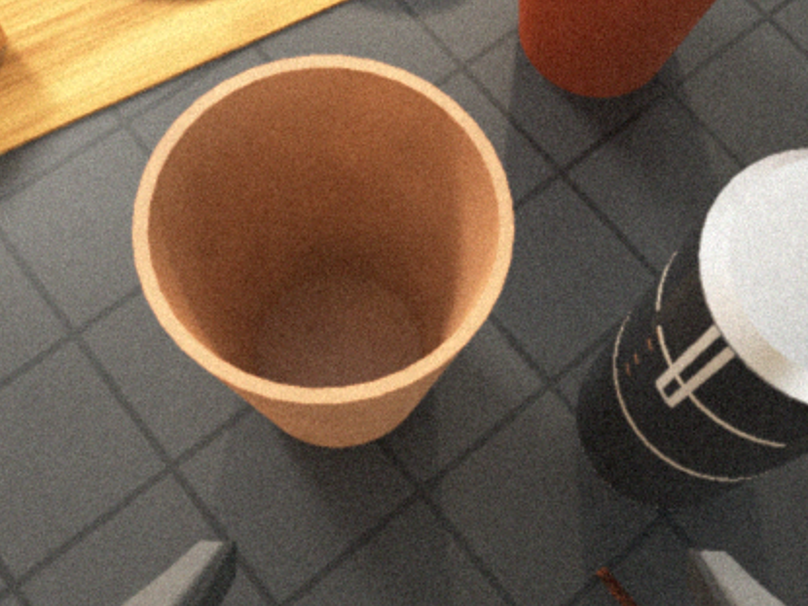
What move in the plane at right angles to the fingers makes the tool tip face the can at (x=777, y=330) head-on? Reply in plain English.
Pointing the fingers straight at the can at (x=777, y=330) calls for a shift of 2.2 in to the right and 1.2 in up.
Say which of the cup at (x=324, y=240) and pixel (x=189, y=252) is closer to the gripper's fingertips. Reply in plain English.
From the fingertips, the nearer of the cup at (x=324, y=240) and pixel (x=189, y=252) is pixel (x=189, y=252).
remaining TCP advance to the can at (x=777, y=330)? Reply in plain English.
Ignoring sideways offset, the can at (x=777, y=330) is ahead of the fingertips along the tool axis by 1.1 in.
